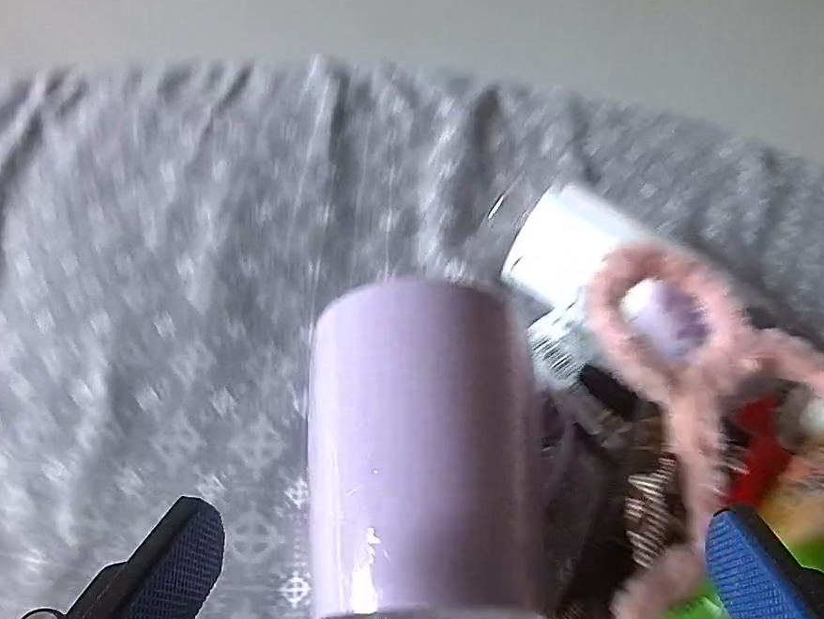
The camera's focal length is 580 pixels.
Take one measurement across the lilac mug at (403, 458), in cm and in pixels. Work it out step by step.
Real span ≈ 7.7 cm
Opposite edges: (307, 460), (544, 456)
Span in the image = √((544 - 307)² + (460 - 456)²) = 237 px
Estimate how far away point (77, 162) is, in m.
0.322
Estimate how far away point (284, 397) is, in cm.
24.6
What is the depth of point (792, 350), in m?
0.220
